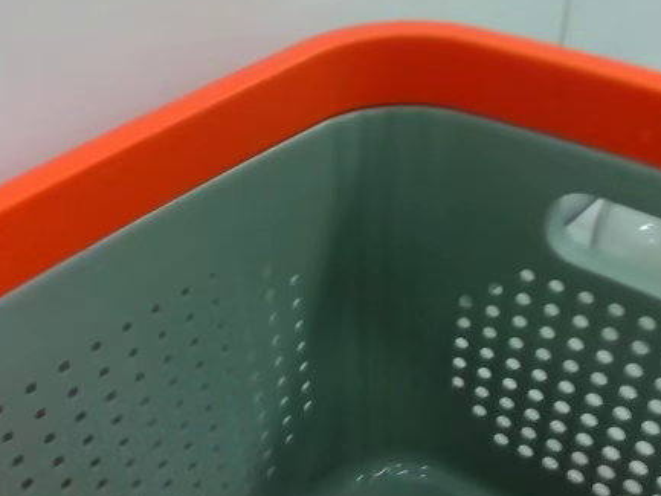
Relative to the camera, the surface at 61,324 sits at a depth of 0.240 meters.
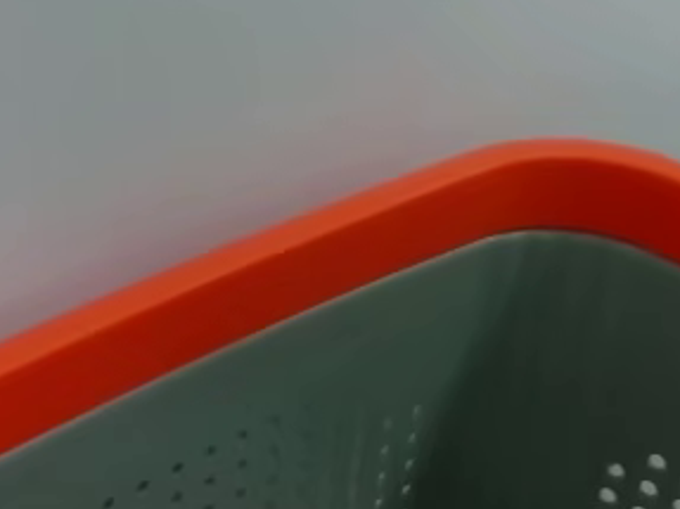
Relative to the camera, the surface at 46,413 sits at a depth of 0.304 meters.
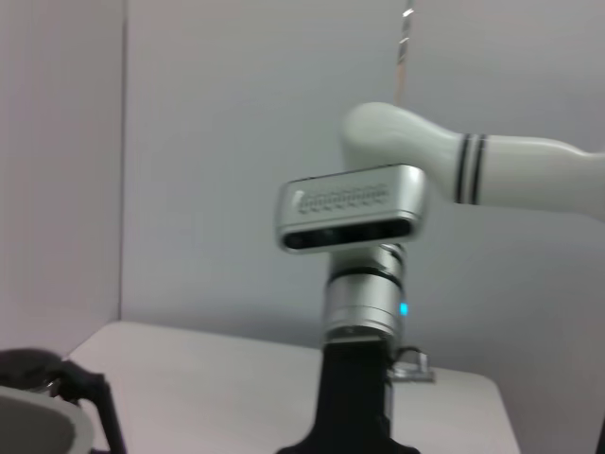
Relative to the camera, the surface at 494,268 sits at a depth of 0.859 meters.
